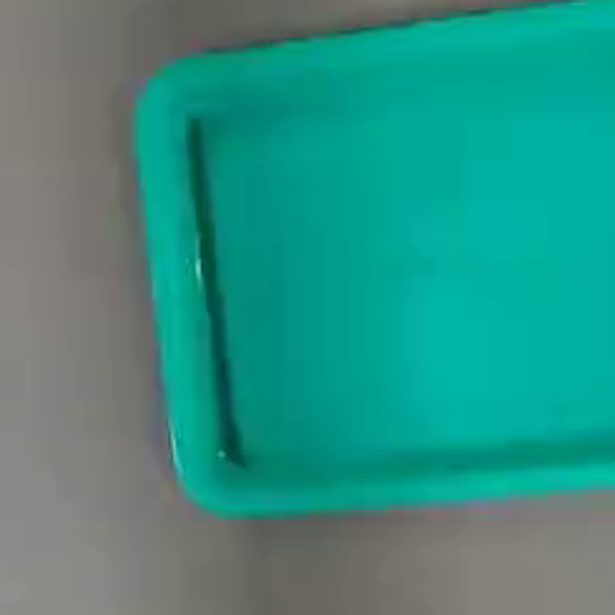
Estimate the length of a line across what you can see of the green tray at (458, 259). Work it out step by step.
Physical size: about 26.8 cm
Opposite edges: (432, 21), (485, 495)
Size in the image = sqrt((485 - 432)^2 + (495 - 21)^2) = 477 px
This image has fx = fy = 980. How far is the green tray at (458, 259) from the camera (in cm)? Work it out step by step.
Distance = focal length * physical size / size in the image = 980 * 26.8 / 477 = 55.1 cm
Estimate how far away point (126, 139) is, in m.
0.587
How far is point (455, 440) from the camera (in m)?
0.578
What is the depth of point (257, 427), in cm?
59.5
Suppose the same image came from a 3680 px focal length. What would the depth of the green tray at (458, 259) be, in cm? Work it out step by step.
Distance = focal length * physical size / size in the image = 3680 * 26.8 / 477 = 206.8 cm
